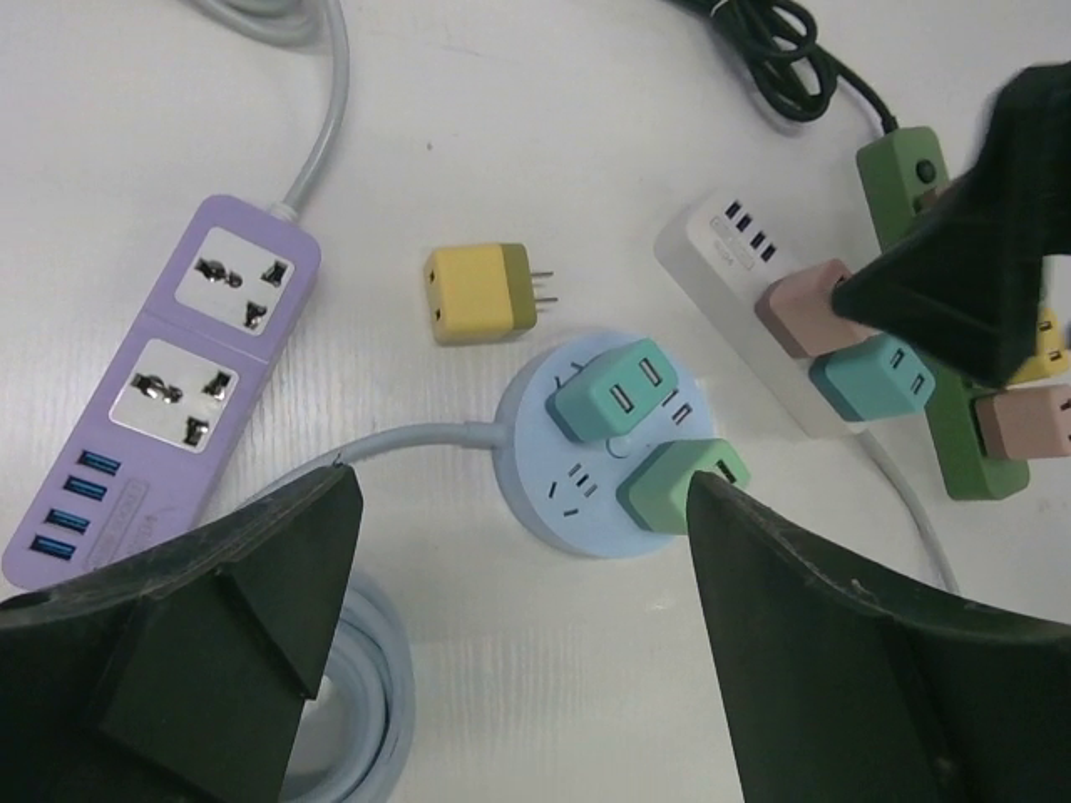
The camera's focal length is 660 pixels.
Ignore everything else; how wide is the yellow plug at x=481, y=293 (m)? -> 0.048 m or so.
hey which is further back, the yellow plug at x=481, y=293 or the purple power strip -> Farther: the yellow plug
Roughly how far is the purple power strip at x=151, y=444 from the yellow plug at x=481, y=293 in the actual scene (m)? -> Straight line: 0.144 m.
